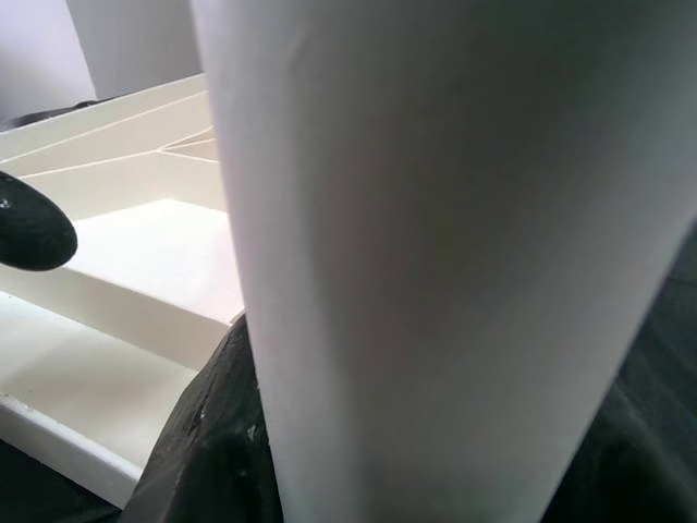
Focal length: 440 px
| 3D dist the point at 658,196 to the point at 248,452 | 58 mm. |
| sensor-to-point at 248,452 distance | 59 mm. |
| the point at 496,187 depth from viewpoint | 45 mm. |
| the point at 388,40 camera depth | 41 mm. |
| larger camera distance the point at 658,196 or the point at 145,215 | The point at 145,215. |
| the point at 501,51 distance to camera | 39 mm. |
